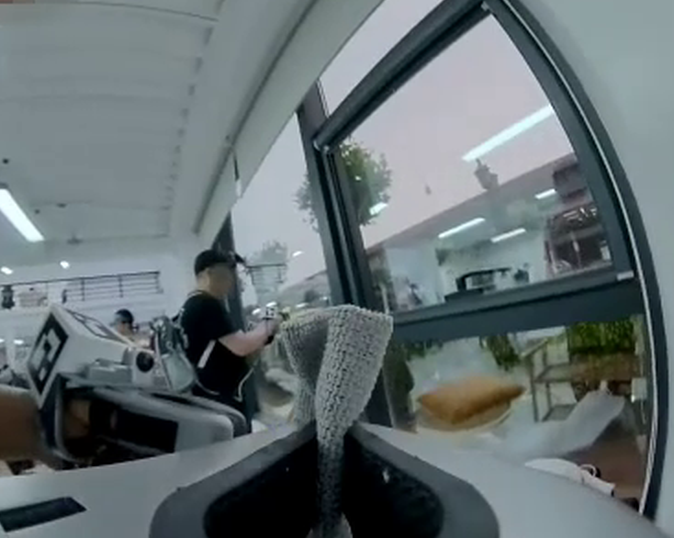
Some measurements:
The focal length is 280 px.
Please tell me the depth of pixel column 111, row 125 as seen from the camera. Round it. Say it as you would aloud.
Answer: One hundred seventy centimetres
What's the camera depth reading for pixel column 87, row 155? Round it. Say it as you would aloud.
Answer: One hundred eighty-five centimetres
how far apart pixel column 111, row 125 and pixel column 285, row 147
Round it. Say it as you would aloud.
Answer: One hundred sixty-one centimetres
Need depth of pixel column 516, row 85 from the camera. Round it. Say it as you would aloud.
Answer: Fifty-five centimetres
Can you tell how far pixel column 118, row 406 is from the camera? Round it. Say it as you would aloud.
Answer: Thirteen centimetres
